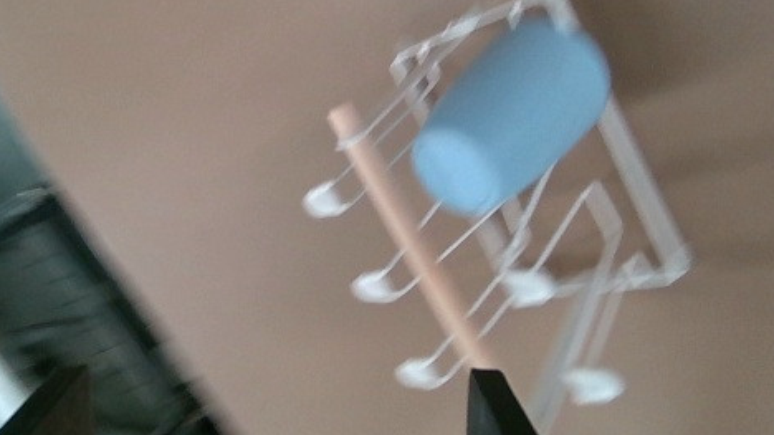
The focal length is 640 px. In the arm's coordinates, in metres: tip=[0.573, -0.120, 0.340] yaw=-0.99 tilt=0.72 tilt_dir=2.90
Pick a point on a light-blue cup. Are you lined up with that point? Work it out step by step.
Light-blue cup: pixel (530, 98)
Spot straight below the gripper: (546, 74)
Offset right in the image ≈ -0.002 m
Offset up in the image ≈ -0.006 m
Image right, in the arm's axes = (cos(yaw), sin(yaw)) = (cos(-0.99), sin(-0.99)) = (0.549, -0.836)
Image up, in the arm's axes = (-sin(yaw), cos(yaw)) = (0.836, 0.549)
Move = offset right × image right + offset up × image up = -0.002 × (0.549, -0.836) + (-0.006) × (0.836, 0.549) = (-0.006, -0.002) m
Goal = tip + move = (0.573, -0.120) + (-0.006, -0.002) = (0.567, -0.122) m
Distance to move = √((-0.006)² + (-0.002)²) = 0.006 m
Lined up (within 0.02 m)? 0.006 < 0.02, so yes
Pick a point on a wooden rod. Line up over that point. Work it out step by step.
Wooden rod: pixel (401, 222)
Spot straight below the gripper: (546, 74)
Offset right in the image ≈ -0.046 m
Offset up in the image ≈ -0.069 m
Image right, in the arm's axes = (cos(yaw), sin(yaw)) = (cos(-0.99), sin(-0.99)) = (0.549, -0.836)
Image up, in the arm's axes = (-sin(yaw), cos(yaw)) = (0.836, 0.549)
Move = offset right × image right + offset up × image up = -0.046 × (0.549, -0.836) + (-0.069) × (0.836, 0.549) = (-0.083, 0.001) m
Goal = tip + move = (0.573, -0.120) + (-0.083, 0.001) = (0.490, -0.119) m
Distance to move = √((-0.083)² + 0.001²) = 0.083 m
Lined up before the move (within 0.02 m)? 0.083 ≥ 0.02, so no
